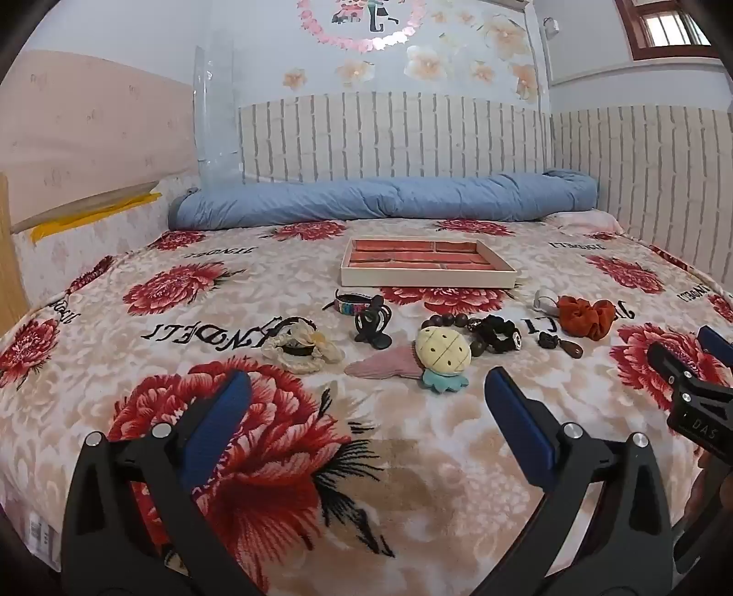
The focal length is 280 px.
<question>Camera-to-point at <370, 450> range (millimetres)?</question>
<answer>199 millimetres</answer>
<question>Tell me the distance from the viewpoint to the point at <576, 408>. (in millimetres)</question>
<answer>208 millimetres</answer>
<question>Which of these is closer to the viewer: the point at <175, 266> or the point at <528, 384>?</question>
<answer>The point at <528, 384></answer>
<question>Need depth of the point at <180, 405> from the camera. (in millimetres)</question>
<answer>222 millimetres</answer>
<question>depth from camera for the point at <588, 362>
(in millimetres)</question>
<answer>270 millimetres</answer>
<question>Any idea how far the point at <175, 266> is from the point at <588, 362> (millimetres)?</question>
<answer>920 millimetres</answer>
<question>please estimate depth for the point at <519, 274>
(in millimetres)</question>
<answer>554 millimetres</answer>
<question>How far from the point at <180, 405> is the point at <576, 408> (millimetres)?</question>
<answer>395 millimetres</answer>
